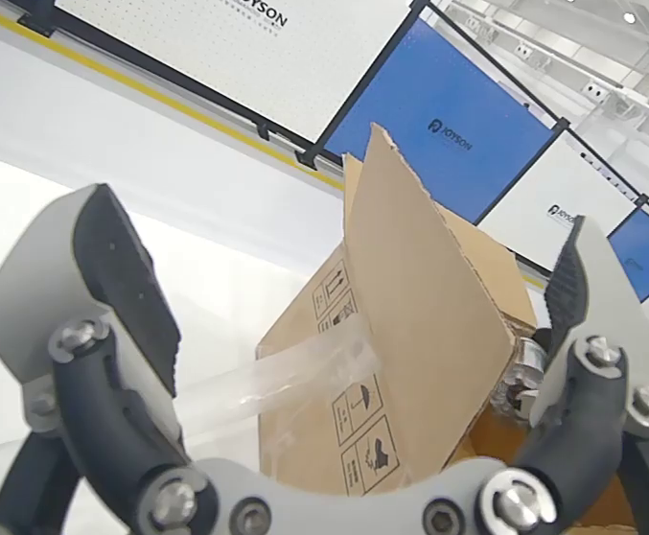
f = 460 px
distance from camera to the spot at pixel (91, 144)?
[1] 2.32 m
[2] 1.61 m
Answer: [2] 1.61 m
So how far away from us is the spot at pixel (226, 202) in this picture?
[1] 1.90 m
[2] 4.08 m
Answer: [1] 1.90 m
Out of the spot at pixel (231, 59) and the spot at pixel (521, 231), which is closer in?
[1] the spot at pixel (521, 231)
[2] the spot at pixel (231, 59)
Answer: [2] the spot at pixel (231, 59)
